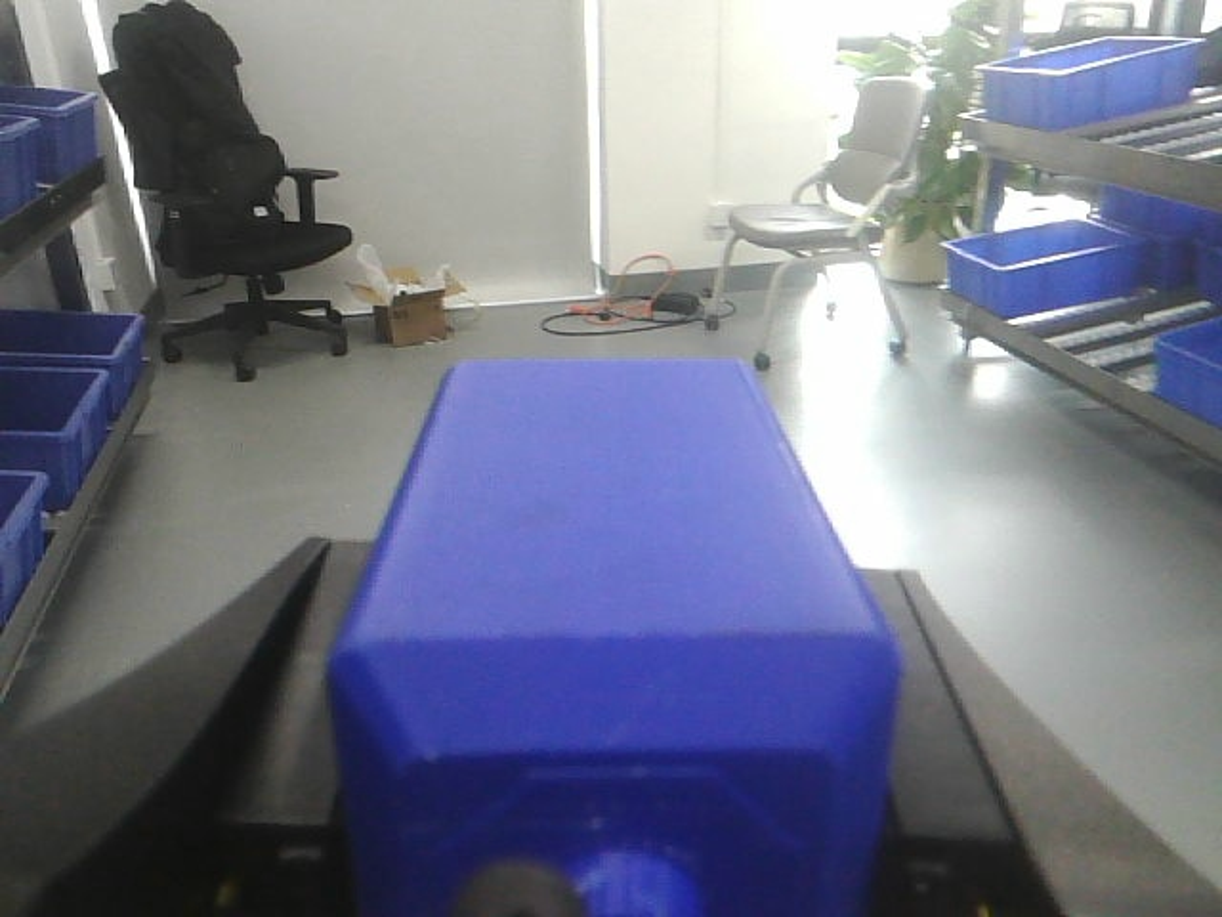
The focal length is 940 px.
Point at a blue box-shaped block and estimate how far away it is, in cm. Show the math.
Pixel: (610, 575)
Edge pixels: (338, 638), (892, 638)
Size in the image = 892 - 338 = 554 px
Actual size ≈ 4.2 cm
Depth = focal length * actual size / size in the image = 940 * 4.2 / 554 = 7.1 cm
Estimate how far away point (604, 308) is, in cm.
350.7
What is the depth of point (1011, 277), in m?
2.61
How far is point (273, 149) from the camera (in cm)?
302.5
